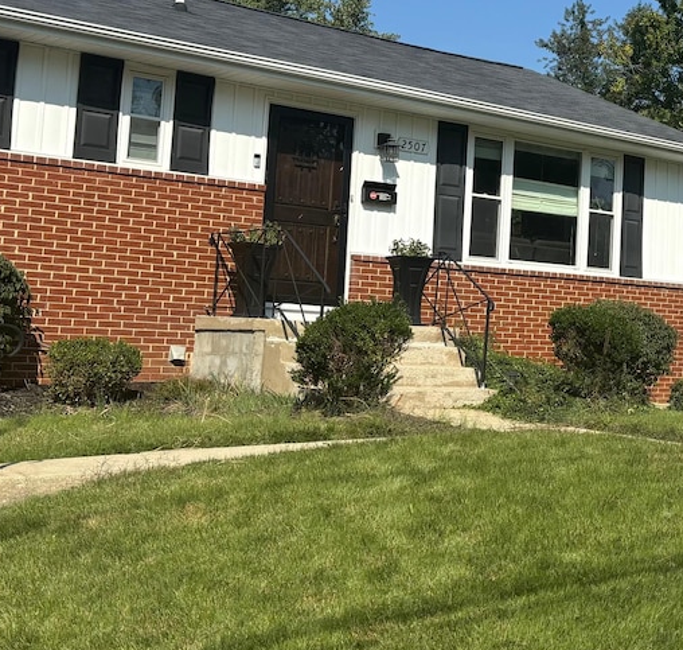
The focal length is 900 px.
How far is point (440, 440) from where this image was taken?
239 inches

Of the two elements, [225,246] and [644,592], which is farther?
[225,246]

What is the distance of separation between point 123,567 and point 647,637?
2.22 metres

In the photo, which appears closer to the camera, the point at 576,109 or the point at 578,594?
the point at 578,594

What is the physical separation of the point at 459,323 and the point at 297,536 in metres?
7.66

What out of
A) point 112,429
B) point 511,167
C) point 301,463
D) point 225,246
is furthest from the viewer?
point 511,167

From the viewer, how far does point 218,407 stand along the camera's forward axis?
26.8 feet

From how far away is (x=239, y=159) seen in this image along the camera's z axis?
1063 centimetres

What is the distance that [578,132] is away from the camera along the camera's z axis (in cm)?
1232

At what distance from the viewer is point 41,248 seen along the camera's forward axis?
31.2 feet

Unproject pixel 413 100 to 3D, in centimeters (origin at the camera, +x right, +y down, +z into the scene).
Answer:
(89, -278, 1116)

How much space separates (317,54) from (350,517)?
8635 mm

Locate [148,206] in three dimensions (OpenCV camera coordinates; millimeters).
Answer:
(-2166, -1329, 10070)

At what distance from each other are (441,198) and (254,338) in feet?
12.3

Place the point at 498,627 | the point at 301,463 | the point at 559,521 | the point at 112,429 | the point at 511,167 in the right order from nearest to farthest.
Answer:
the point at 498,627
the point at 559,521
the point at 301,463
the point at 112,429
the point at 511,167

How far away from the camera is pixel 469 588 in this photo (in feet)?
11.9

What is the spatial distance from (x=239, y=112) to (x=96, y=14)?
191cm

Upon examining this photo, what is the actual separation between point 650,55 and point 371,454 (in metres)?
25.0

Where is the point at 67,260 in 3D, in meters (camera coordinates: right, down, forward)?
(-2.95, -0.70, 9.65)

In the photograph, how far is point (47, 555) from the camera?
4.27 m

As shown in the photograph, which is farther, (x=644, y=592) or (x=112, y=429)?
(x=112, y=429)

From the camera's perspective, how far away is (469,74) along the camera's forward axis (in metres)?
14.3

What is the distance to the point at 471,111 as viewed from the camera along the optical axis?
11559 millimetres
